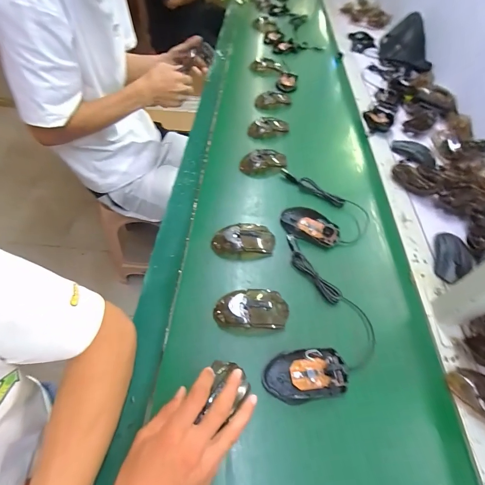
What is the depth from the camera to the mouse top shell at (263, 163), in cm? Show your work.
Edge pixels: (239, 165), (286, 160)
Physical span across the line of sight ≈ 10.5 cm
Span in the image = √((286 - 239)² + (165 - 160)²) = 47 px
Focal length ≈ 290 px
Distance = focal length · physical span / span in the image = 290 · 10.5 / 47 = 64.8 cm
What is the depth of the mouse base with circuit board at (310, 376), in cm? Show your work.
Edge pixels: (262, 384), (345, 366)
Physical span across the line of sight ≈ 11.2 cm
Span in the image = √((345 - 262)² + (384 - 366)²) = 85 px
Distance = focal length · physical span / span in the image = 290 · 11.2 / 85 = 38.2 cm
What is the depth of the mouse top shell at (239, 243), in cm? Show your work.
Edge pixels: (211, 240), (275, 242)
Physical span across the line of sight ≈ 11.2 cm
Span in the image = √((275 - 211)² + (242 - 240)²) = 64 px
Distance = focal length · physical span / span in the image = 290 · 11.2 / 64 = 50.8 cm
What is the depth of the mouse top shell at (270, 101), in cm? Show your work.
Edge pixels: (254, 101), (291, 101)
Physical span across the line of sight ≈ 10.2 cm
Span in the image = 291 - 254 = 37 px
Distance = focal length · physical span / span in the image = 290 · 10.2 / 37 = 79.9 cm
